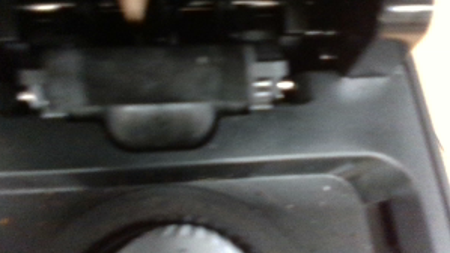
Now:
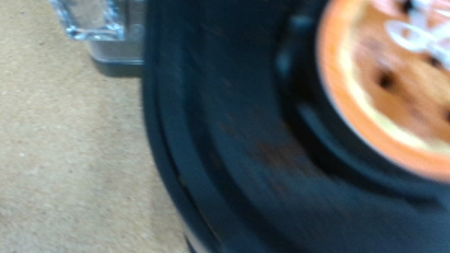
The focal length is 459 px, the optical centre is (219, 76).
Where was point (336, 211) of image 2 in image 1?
out of view
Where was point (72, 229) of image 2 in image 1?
out of view
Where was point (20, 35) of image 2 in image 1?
out of view
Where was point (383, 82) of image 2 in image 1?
out of view
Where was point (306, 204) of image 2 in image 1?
out of view
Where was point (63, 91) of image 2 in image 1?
out of view
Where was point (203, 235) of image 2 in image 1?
out of view
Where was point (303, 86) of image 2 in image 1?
out of view
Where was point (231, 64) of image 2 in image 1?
out of view
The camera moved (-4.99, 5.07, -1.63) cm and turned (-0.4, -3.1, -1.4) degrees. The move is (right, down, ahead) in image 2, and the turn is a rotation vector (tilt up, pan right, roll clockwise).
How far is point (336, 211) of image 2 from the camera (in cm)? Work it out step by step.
Match in image 1: out of view, so can't triangulate
Depth by eye ≈ 9.5 cm
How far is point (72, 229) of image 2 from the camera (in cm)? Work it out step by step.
Match in image 1: out of view, so can't triangulate
Depth by eye ≈ 33.9 cm
